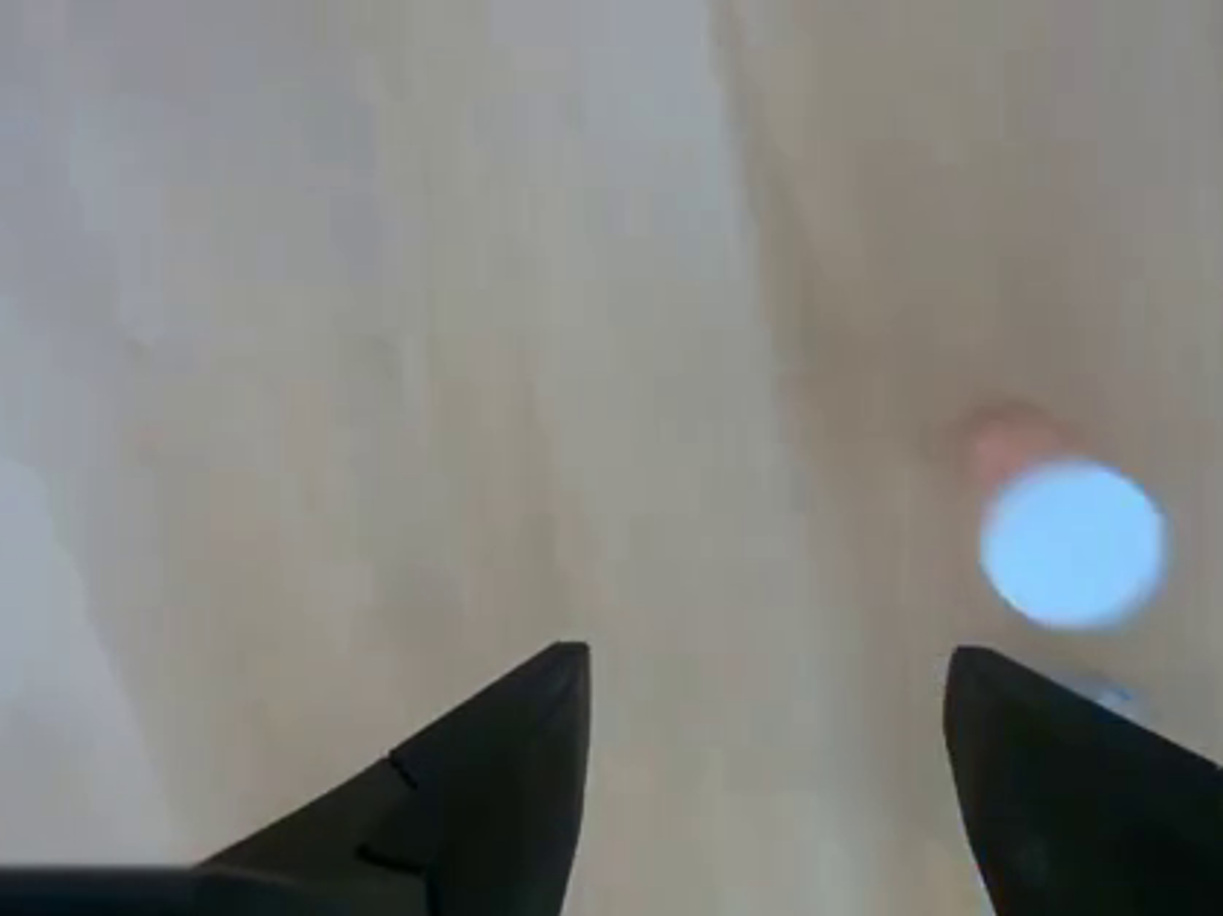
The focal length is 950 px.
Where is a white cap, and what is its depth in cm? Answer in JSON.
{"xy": [1075, 538], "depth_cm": 14.9}
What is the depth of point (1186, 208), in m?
0.188
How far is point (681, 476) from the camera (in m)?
0.221
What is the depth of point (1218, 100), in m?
0.182
